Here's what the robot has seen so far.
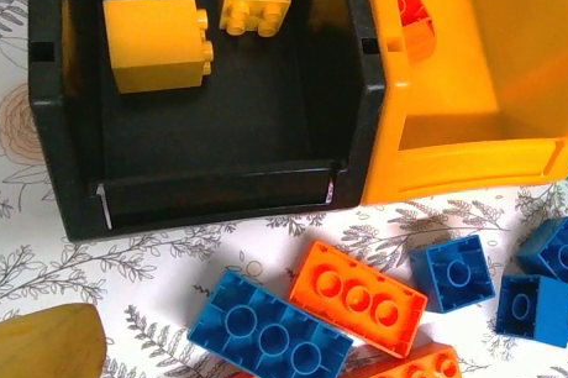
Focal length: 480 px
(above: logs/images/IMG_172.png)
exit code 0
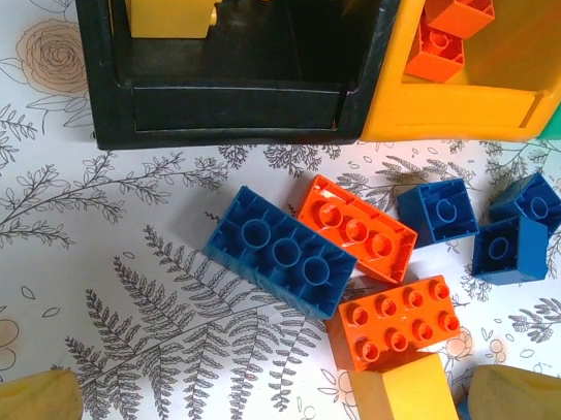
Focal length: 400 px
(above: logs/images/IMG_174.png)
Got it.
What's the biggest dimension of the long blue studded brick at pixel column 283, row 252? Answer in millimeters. 64 mm
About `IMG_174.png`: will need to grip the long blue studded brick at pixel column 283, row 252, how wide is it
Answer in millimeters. 35 mm
